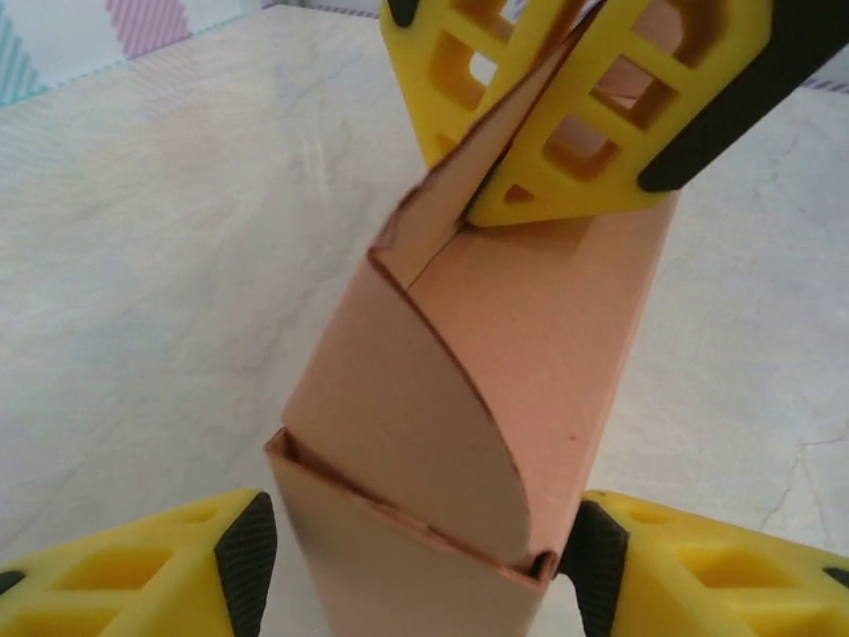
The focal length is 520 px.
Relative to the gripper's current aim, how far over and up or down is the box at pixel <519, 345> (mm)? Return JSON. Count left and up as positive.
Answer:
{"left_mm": -15, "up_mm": 32}
